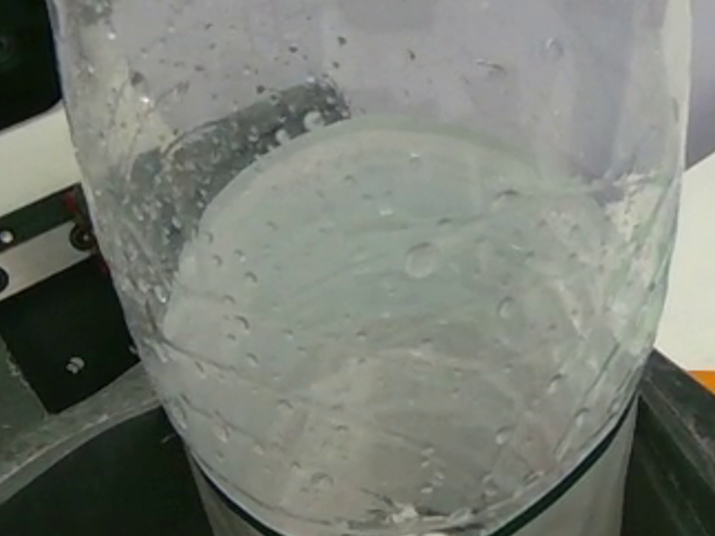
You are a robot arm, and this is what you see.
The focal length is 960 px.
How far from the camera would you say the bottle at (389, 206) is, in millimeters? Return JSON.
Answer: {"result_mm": 91}
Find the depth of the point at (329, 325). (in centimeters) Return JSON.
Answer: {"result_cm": 9.4}
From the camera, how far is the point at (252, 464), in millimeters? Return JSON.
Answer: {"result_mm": 99}
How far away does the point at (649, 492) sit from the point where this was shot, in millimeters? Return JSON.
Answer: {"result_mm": 102}
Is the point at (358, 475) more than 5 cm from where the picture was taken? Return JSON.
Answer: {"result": true}
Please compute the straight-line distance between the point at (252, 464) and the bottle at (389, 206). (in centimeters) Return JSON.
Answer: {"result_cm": 3.0}
